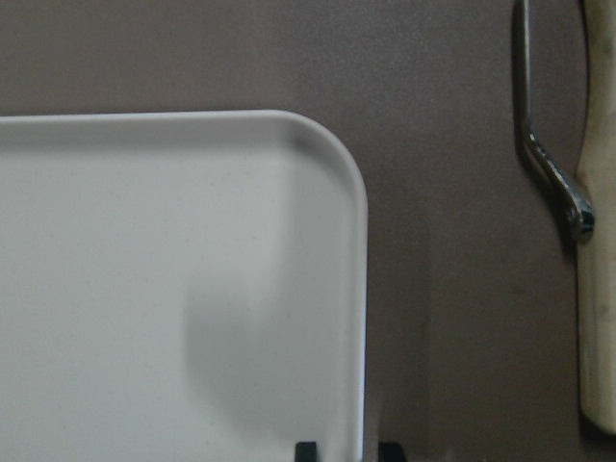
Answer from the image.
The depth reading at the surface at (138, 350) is 16.5 centimetres.
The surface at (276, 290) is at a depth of 15.8 centimetres.
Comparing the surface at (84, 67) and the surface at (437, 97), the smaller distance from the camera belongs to the surface at (437, 97).
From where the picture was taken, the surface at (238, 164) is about 16.3 centimetres away.
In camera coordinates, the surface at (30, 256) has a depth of 17.4 centimetres.
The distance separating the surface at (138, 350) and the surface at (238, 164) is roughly 7.9 centimetres.
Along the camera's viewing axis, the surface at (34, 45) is 18.0 centimetres out.
